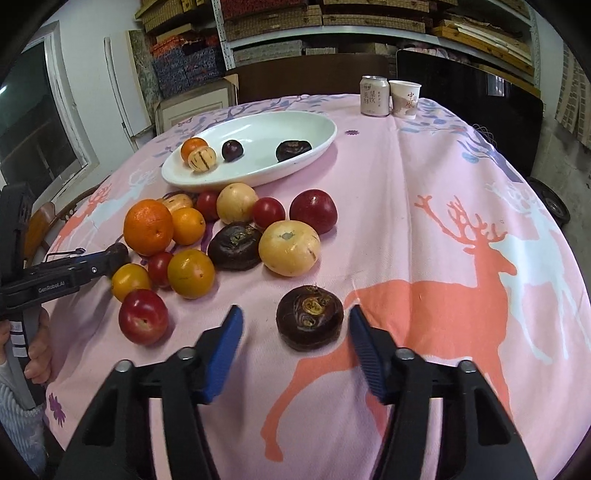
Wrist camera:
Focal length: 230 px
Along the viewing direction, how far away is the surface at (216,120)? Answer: The surface at (216,120) appears at a camera distance of 20.0 inches.
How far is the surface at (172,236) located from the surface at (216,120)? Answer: In the real scene, the surface at (172,236) and the surface at (216,120) are separated by 19.0 inches, point to point.
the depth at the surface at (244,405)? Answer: Looking through the camera, the surface at (244,405) is about 4.2 inches away.
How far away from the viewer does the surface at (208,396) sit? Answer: The range from the camera to the surface at (208,396) is 2.4 inches.
